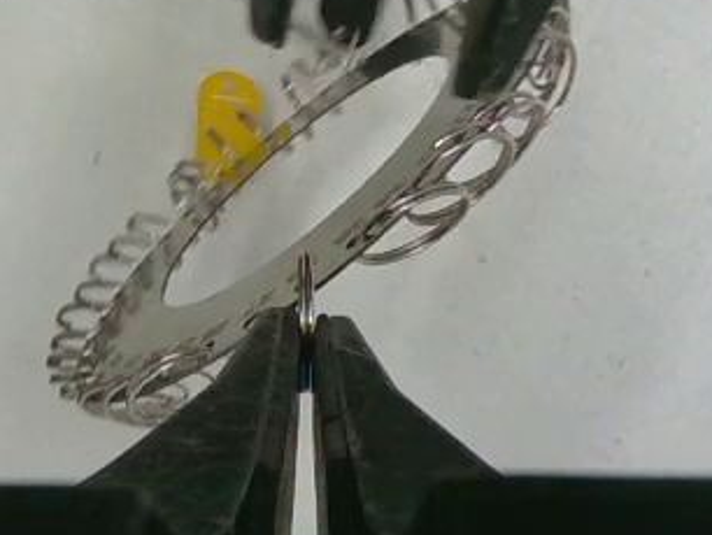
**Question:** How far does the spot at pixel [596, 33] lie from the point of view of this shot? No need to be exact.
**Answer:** That's 33 centimetres.

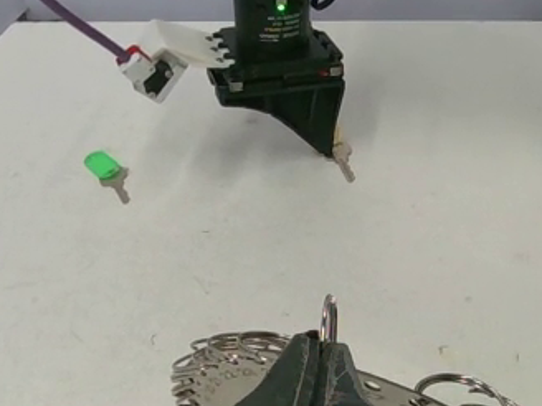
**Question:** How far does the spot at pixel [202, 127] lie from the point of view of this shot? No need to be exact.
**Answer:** That's 66 centimetres.

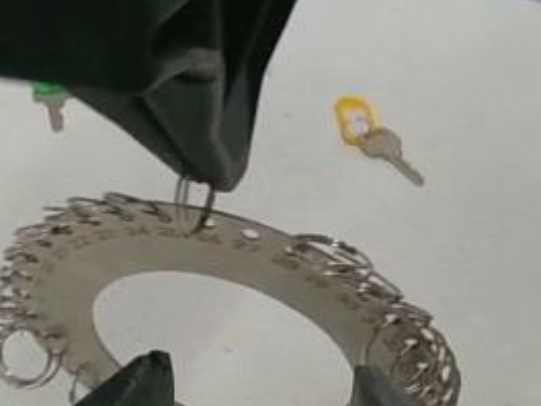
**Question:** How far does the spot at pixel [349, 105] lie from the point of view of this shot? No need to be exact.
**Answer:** That's 53 centimetres.

